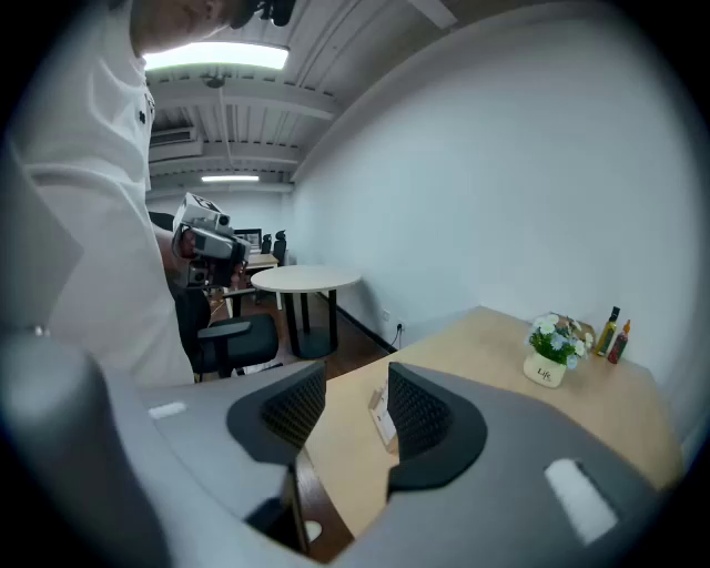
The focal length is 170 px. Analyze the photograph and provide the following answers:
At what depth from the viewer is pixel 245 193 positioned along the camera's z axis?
415.6 cm

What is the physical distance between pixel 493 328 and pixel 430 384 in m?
0.751

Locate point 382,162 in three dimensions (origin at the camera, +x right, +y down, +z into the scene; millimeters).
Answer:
(247, -1133, 1375)

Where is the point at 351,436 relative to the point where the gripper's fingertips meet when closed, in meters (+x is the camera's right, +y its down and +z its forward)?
(-0.002, 0.223, 0.130)

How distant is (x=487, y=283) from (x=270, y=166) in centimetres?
568.5

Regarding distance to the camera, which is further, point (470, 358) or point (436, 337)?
point (436, 337)

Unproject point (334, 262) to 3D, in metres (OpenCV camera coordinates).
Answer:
(-0.328, -0.304, 2.518)

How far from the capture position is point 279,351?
1.608 m

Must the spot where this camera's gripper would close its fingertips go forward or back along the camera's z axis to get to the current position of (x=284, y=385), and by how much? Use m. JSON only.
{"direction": "back", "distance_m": 0.037}

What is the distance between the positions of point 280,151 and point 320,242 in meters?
2.385

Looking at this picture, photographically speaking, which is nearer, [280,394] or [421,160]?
[280,394]

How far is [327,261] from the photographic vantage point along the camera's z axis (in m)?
2.764

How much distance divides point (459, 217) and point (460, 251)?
202 mm

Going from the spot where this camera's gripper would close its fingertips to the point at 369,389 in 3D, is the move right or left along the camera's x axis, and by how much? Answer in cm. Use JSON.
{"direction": "right", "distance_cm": 3.9}

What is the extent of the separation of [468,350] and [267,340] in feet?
3.140

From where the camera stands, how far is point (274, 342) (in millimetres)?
861

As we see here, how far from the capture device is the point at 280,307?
2643 mm

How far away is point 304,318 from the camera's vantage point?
6.363 ft

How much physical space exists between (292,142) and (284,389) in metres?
4.371

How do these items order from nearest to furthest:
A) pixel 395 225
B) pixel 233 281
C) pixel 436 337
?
pixel 233 281 → pixel 436 337 → pixel 395 225

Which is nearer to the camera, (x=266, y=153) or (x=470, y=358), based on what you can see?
(x=470, y=358)

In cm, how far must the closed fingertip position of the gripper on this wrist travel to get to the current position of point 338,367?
151.4

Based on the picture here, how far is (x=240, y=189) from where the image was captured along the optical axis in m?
3.864

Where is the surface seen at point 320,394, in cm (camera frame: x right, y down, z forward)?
(-2.4, 7.4, 9.7)

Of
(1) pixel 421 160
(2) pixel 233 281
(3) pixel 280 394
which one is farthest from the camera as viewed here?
(1) pixel 421 160

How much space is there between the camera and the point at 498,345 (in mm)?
466

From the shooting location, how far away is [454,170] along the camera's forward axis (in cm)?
83.0
